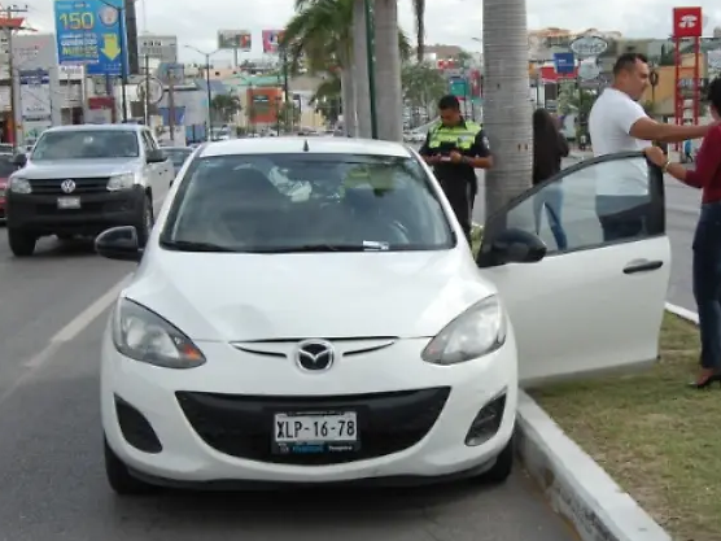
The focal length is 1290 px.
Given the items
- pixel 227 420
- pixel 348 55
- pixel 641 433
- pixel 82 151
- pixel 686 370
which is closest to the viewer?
pixel 227 420

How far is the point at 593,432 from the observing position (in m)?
6.25

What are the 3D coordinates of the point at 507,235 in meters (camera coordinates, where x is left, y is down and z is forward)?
(-0.74, -0.17, 6.43)

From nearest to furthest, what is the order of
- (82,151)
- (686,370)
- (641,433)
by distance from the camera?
(641,433) → (686,370) → (82,151)

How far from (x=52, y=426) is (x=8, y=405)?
0.74 metres

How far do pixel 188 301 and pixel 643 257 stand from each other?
2645 millimetres

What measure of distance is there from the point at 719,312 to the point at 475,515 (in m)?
2.21

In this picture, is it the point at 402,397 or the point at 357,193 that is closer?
the point at 402,397

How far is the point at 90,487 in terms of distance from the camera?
602 centimetres

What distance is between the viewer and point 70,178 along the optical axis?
58.4 feet

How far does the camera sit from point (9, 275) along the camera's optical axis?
1582 centimetres

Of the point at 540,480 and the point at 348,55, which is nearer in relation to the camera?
the point at 540,480

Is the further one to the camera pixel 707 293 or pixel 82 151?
pixel 82 151

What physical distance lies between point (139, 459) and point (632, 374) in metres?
3.33

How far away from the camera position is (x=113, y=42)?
237 feet

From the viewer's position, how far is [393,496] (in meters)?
5.78

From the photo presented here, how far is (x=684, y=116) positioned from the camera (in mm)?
69013

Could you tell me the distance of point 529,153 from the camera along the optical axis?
10554 millimetres

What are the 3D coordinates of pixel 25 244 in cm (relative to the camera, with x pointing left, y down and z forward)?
(460, -35, 1824)

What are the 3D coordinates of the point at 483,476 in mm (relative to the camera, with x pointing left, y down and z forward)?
(-560, 942, 5855)

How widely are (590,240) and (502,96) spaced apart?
373 cm

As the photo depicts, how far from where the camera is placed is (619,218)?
6.98 m

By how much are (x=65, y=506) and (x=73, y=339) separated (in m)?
4.83
